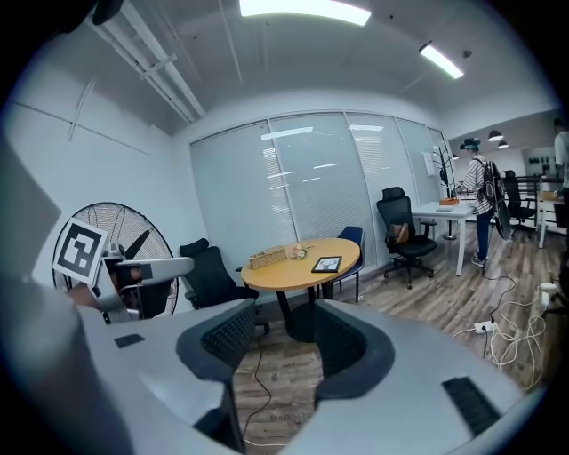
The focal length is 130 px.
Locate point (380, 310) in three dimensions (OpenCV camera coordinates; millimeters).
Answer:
(932, 776, 1038)

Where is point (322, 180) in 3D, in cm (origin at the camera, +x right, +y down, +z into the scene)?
(45.8, -61.8, 154.8)

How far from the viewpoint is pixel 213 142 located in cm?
139.3

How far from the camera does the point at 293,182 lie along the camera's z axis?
1.529 meters

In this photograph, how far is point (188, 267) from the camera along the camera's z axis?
16.5 centimetres

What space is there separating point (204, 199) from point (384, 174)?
245.7cm

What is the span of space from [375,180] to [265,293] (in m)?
2.136

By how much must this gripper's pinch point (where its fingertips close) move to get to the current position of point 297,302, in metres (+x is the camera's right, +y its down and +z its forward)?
(0.158, 0.796, 1.381)

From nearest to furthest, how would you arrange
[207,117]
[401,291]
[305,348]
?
[305,348]
[401,291]
[207,117]

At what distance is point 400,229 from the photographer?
52.66 inches

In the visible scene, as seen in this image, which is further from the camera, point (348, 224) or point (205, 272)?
point (348, 224)

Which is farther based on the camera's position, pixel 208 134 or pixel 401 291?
pixel 208 134

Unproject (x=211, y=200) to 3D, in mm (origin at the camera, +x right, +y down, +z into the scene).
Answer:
(-888, -375, 1483)

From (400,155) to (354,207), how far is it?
4.307ft

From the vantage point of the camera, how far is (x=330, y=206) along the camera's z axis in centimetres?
159.5

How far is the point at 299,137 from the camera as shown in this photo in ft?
4.792

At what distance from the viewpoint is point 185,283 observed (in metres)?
1.249

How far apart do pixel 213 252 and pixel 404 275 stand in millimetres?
2399

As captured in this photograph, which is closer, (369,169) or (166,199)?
(166,199)

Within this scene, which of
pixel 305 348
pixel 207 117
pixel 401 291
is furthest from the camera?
pixel 207 117

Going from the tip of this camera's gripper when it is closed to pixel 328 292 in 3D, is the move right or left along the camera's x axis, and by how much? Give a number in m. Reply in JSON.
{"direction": "right", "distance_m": 0.382}

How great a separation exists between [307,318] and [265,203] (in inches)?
51.99

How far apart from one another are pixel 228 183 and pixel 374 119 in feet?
7.729

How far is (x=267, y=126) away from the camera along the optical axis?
1.417 meters

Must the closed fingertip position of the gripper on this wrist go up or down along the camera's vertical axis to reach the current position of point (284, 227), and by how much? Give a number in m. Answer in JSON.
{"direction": "up", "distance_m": 0.104}

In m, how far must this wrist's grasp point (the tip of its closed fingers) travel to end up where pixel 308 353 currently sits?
1.198

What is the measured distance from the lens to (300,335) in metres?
1.002
